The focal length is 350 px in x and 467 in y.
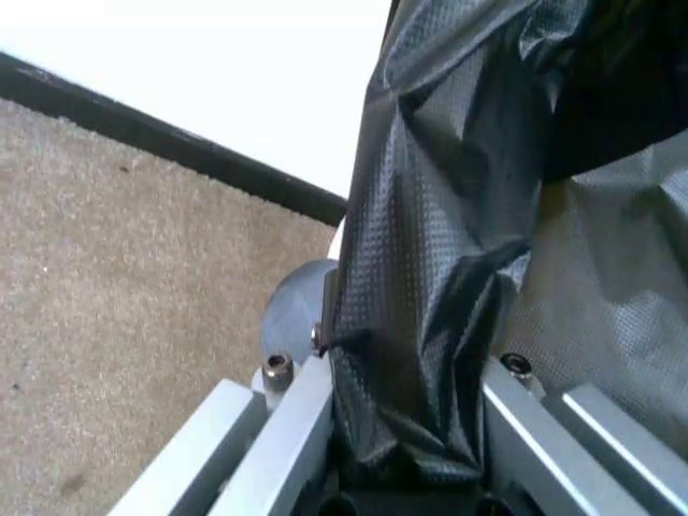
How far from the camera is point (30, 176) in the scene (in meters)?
0.397

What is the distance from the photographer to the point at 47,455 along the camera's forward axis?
0.331 meters

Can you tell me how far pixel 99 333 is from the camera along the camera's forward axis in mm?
382

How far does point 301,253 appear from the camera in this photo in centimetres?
54.1

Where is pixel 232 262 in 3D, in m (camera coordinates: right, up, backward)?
(-0.151, -0.003, -0.483)

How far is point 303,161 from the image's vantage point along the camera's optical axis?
1.614ft

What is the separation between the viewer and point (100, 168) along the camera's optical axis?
438mm

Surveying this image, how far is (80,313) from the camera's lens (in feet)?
1.246

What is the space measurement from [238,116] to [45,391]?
303mm

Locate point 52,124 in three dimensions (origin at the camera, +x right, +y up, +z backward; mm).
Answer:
(-359, 127, -428)

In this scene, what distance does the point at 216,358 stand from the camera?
1.420ft

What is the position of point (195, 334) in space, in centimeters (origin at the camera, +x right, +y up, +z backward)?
(-18.1, -7.0, -43.0)

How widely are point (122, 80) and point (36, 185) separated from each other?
0.134 meters

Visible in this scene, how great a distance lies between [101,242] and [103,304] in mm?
59

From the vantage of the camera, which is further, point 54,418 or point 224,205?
point 224,205

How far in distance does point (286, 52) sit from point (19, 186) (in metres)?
0.322

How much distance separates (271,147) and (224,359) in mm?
219

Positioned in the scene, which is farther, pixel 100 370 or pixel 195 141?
pixel 195 141

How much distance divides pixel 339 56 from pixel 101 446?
1.294 feet

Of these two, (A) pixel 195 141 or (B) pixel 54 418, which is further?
(A) pixel 195 141

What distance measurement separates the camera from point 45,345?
356 mm
